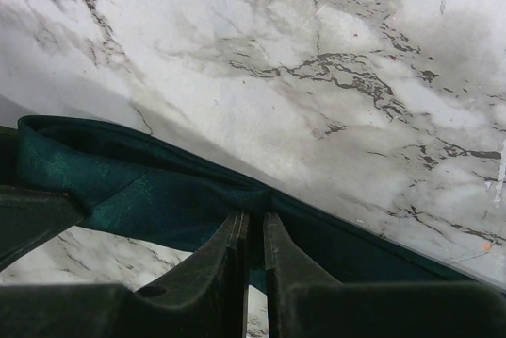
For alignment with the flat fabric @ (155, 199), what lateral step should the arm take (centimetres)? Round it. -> Left by 4 cm.
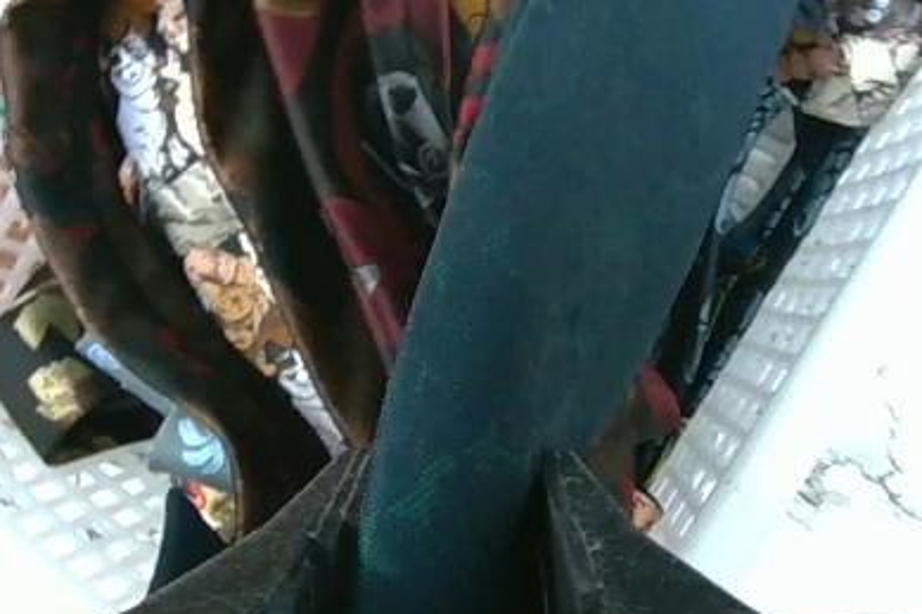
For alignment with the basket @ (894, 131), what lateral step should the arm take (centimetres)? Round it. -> Right by 11 cm.
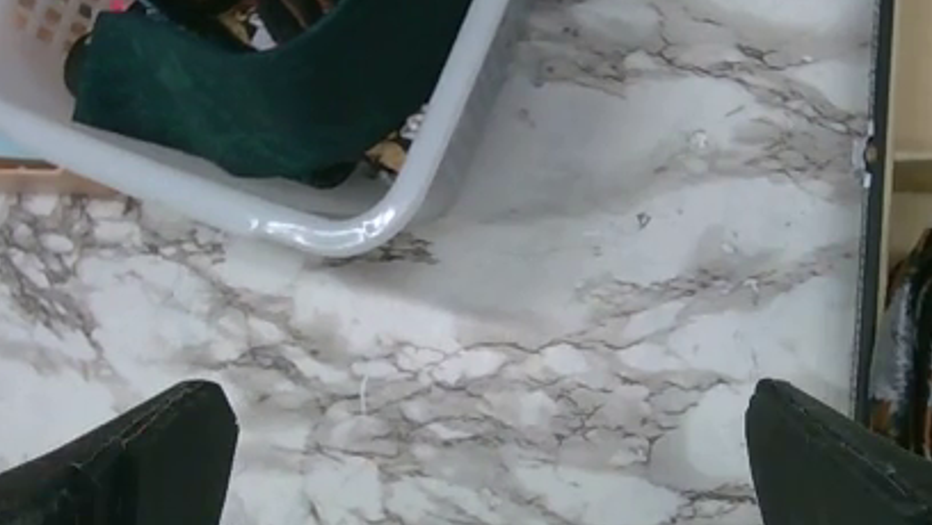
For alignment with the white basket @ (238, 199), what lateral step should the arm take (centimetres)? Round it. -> Left by 10 cm.
